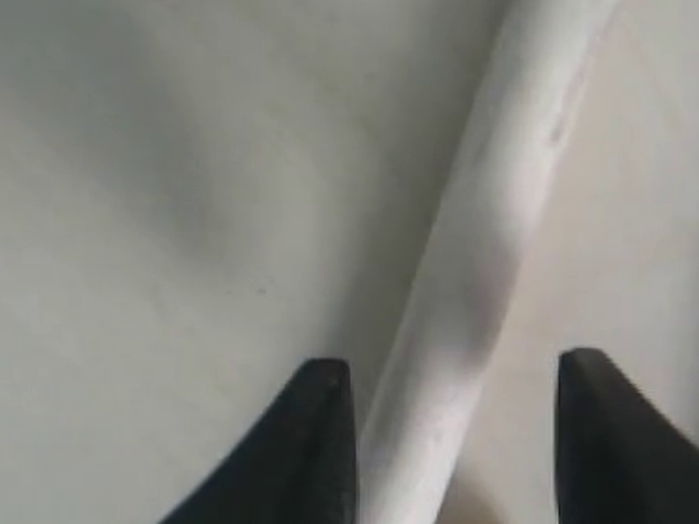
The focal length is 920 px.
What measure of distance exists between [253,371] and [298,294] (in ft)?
0.048

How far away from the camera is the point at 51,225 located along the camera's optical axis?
15.0cm

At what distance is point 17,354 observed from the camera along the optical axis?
156mm

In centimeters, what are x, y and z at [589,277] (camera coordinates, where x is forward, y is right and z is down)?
(14.5, 3.8, 0.3)

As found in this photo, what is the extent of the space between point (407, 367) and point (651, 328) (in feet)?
0.129

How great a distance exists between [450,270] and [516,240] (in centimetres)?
1.1

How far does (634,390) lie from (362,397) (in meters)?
0.058

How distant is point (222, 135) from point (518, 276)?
0.051 meters

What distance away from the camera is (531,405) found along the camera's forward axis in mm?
151

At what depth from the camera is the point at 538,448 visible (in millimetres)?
152

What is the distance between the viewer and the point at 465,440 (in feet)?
0.503

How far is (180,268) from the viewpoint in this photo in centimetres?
15.0

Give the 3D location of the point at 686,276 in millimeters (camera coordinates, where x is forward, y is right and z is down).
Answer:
(143, 53, 2)

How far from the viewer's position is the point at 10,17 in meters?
0.142

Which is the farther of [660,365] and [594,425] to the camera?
[660,365]

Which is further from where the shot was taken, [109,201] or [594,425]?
[109,201]

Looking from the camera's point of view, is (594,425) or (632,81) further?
(632,81)

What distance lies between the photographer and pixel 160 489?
6.28 inches

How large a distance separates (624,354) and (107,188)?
86 millimetres

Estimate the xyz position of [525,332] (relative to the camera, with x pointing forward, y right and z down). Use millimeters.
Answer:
(148, 28, 11)

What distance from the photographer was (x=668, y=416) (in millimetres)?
150
